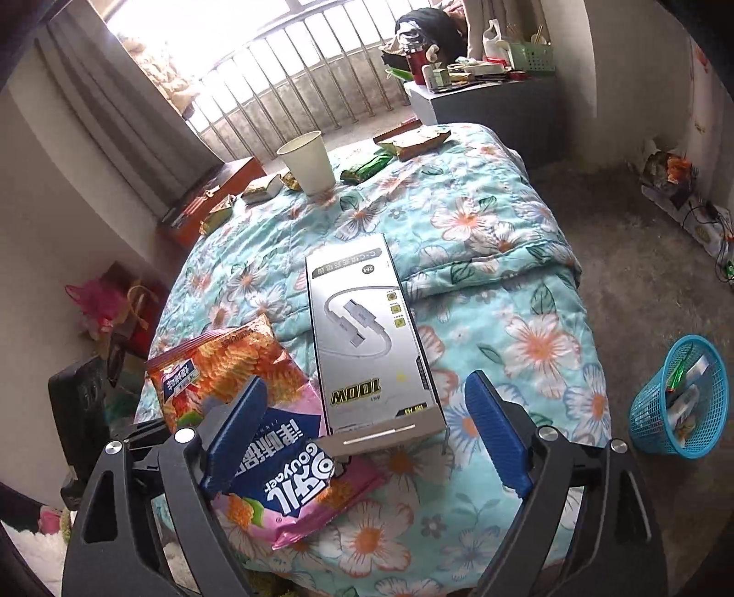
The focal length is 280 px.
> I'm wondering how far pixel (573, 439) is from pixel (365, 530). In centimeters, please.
About 15.9cm.
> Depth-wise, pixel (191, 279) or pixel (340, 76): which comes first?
Pixel (191, 279).
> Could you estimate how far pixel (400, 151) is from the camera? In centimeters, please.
About 36.7cm.
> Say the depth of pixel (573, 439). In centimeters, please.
About 13.6cm.
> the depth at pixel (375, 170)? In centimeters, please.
About 37.8cm.
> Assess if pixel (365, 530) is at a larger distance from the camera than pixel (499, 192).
No.
